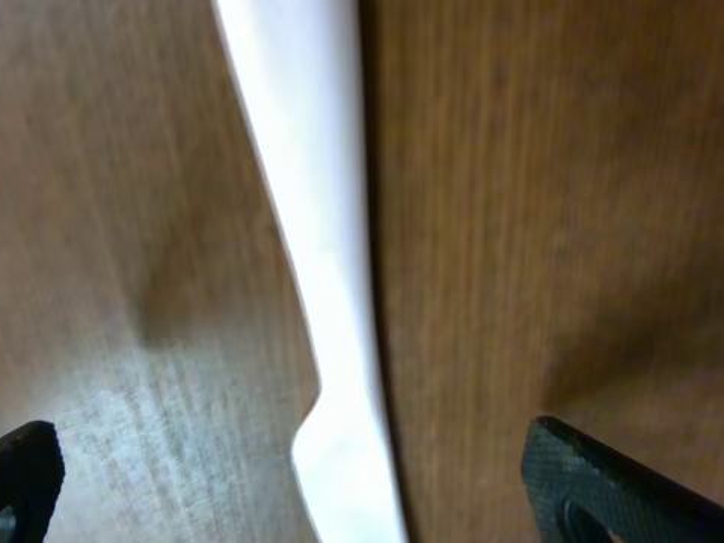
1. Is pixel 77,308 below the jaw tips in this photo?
no
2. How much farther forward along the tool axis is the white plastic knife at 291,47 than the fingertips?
2.2 cm
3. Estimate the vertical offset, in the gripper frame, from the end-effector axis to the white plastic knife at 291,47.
7.0 cm up
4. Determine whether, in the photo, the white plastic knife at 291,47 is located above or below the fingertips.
above
